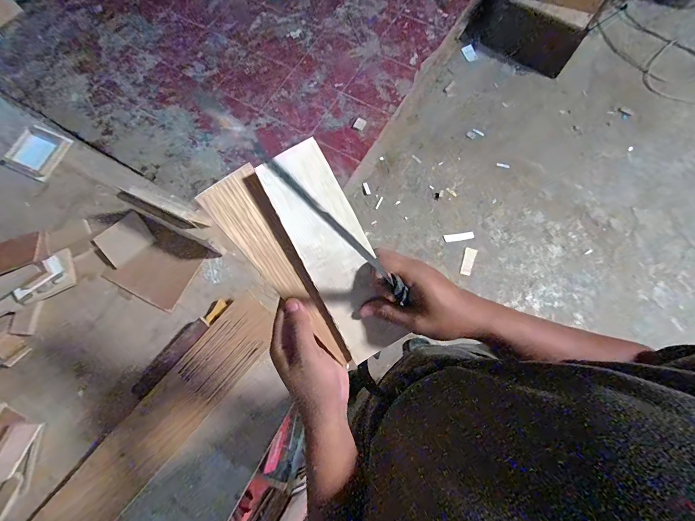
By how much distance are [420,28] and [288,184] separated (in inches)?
73.06

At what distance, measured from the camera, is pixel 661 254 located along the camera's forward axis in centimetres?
146.8

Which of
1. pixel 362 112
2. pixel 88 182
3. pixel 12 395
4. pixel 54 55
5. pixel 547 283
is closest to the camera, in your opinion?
pixel 12 395

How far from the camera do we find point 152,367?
0.719m

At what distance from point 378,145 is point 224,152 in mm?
776

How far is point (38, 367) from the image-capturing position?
772 mm

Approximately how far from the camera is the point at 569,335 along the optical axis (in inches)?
14.39

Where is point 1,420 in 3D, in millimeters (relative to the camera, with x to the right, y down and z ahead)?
(-771, 357, 728)

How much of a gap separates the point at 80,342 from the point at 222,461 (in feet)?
1.467

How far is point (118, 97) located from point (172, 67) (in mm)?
326

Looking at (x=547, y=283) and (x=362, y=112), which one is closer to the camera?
(x=547, y=283)

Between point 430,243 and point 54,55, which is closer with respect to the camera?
point 430,243

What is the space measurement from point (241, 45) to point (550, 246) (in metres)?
1.938

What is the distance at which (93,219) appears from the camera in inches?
34.81

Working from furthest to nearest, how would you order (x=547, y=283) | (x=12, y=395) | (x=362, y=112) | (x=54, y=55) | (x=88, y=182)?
(x=54, y=55) → (x=362, y=112) → (x=547, y=283) → (x=88, y=182) → (x=12, y=395)

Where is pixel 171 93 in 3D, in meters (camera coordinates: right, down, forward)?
(-0.941, -0.893, 1.751)

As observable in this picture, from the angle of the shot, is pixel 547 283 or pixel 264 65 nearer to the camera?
pixel 547 283

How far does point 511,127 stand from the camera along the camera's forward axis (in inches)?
67.58

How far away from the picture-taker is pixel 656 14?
1704mm

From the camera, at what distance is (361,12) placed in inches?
71.71

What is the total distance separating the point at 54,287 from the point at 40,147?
46.8cm

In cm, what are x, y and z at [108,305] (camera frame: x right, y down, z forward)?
(-59.4, 11.3, 81.3)

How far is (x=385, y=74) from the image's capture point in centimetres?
167.3
